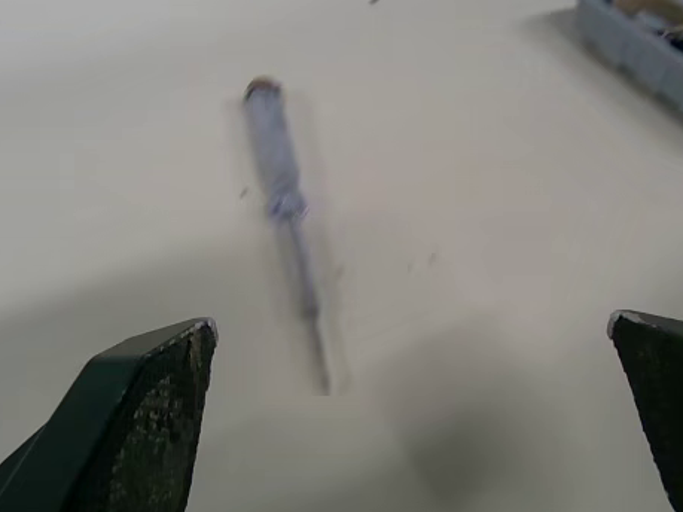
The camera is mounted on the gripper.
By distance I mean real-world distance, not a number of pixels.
Pixel (x=143, y=343) to pixel (x=399, y=334), how far? Tell me briefly.
~86 mm

Pixel (x=656, y=380) to pixel (x=328, y=271), how far? Tell me briefly.
~101 mm

Pixel (x=116, y=359) to pixel (x=170, y=463), how far? Tell me briefly.
~17 mm

